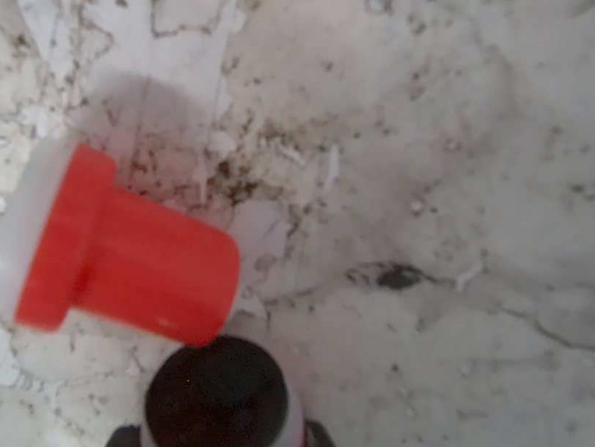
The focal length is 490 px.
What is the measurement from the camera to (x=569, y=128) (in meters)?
0.084

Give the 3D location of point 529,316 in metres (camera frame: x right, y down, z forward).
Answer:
(0.039, 0.014, 0.096)

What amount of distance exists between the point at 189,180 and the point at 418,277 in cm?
4.2

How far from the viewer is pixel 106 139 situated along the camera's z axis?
7.8cm

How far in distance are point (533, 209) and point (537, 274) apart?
0.011 m

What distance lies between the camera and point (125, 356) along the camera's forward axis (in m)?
0.095

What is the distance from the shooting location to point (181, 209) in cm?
8.4

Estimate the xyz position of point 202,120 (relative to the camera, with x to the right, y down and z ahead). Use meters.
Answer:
(-0.016, -0.016, 0.078)

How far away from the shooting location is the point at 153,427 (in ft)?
0.274

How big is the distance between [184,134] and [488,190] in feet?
0.164

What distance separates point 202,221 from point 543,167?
0.179ft

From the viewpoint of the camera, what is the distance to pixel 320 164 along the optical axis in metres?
0.083

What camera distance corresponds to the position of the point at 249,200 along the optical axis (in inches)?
3.30

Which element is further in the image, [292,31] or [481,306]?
[481,306]

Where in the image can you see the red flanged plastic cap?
(127,250)

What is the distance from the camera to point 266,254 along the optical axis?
88 millimetres

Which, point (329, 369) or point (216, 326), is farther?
point (329, 369)
